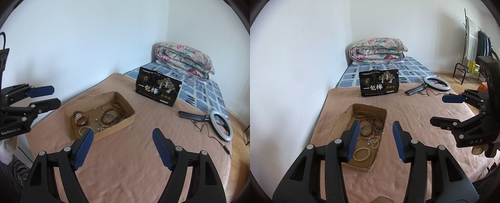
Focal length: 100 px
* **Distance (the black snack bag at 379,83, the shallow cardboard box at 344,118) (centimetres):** 28.4
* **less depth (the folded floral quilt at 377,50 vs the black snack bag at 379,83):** black snack bag
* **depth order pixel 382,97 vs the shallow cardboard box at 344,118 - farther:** pixel 382,97
